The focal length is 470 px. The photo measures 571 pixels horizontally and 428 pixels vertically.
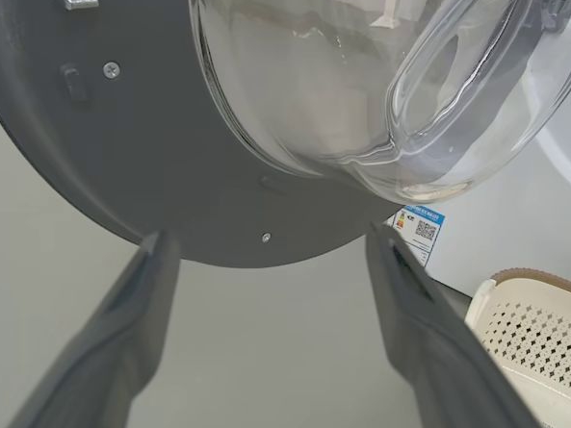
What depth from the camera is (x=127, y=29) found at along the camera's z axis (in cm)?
18.9

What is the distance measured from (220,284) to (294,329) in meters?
0.120

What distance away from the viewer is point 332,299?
0.667m

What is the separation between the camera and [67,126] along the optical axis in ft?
0.657

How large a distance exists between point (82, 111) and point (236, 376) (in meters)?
0.445

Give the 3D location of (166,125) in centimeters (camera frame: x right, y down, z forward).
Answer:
(-5.9, -4.3, 22.7)

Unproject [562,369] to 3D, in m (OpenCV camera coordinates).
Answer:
(0.333, 0.187, 0.589)

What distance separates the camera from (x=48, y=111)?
19.2 cm

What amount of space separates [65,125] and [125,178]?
0.041m

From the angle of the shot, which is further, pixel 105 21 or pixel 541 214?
pixel 541 214

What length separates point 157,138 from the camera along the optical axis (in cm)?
22.8

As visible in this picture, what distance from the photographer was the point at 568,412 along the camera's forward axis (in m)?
0.574

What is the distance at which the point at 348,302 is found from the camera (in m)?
0.664

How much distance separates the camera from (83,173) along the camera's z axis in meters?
0.217

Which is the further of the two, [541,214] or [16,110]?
[541,214]

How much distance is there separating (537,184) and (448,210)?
0.373 feet

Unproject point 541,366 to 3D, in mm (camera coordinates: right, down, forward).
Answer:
(312, 186, 600)

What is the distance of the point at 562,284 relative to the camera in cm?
54.4

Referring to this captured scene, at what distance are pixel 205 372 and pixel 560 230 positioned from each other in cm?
43.9

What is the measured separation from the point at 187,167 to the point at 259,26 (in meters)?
0.086
